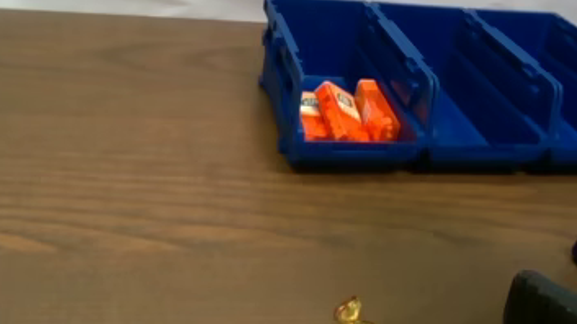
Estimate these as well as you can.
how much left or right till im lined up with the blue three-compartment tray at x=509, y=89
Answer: 209 millimetres to the right
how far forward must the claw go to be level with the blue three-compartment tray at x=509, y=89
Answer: 324 millimetres
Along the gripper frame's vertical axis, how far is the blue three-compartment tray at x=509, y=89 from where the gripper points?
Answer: 103 millimetres down
